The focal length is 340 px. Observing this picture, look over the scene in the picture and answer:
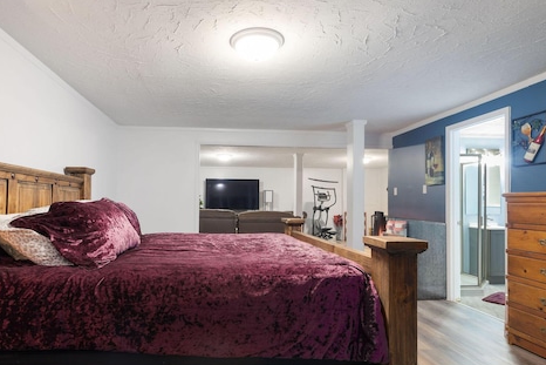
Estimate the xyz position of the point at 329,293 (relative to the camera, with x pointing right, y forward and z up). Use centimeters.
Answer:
(23, 141, -47)

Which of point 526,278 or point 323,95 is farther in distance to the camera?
point 323,95

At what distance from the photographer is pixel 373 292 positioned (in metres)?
1.45

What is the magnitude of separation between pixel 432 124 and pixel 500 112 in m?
1.08

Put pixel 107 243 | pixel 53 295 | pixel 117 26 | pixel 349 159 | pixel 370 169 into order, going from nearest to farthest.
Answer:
pixel 53 295 < pixel 107 243 < pixel 117 26 < pixel 349 159 < pixel 370 169

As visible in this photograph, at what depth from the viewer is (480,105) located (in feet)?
12.7

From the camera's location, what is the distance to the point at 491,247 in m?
5.18

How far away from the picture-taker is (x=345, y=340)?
4.61 feet

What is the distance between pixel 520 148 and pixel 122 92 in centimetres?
378

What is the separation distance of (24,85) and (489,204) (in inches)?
259

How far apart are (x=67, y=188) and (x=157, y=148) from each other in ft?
7.05

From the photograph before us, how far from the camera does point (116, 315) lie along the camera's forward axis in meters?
1.25

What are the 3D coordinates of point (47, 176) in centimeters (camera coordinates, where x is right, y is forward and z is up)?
(-171, 238, 5)

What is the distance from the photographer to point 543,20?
2.24 m

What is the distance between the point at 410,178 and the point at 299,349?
13.6 feet

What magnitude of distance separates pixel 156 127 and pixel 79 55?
241 cm

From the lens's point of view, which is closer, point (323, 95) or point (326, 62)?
point (326, 62)

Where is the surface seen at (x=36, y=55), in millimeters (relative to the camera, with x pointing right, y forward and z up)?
(-1794, 2413, 959)

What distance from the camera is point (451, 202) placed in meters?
4.22

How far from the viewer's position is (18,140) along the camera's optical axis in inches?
87.5

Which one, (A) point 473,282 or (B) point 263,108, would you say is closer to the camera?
(B) point 263,108

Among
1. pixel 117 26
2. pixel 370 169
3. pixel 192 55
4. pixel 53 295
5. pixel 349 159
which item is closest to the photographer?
pixel 53 295

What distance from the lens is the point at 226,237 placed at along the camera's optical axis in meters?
2.76
